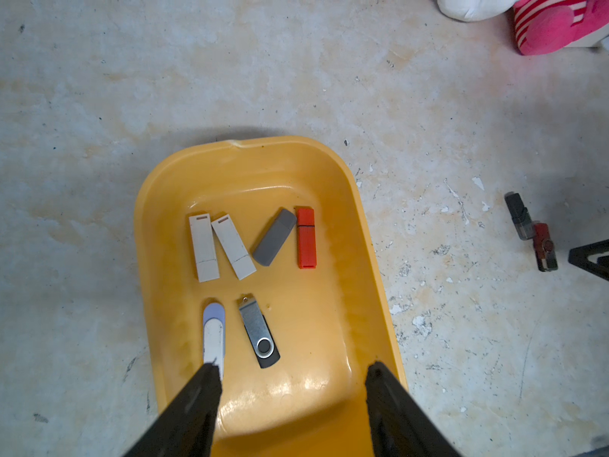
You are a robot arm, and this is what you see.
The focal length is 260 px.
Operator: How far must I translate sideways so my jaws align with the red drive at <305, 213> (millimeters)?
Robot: right: 6
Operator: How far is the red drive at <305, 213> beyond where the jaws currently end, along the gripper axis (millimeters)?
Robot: 169
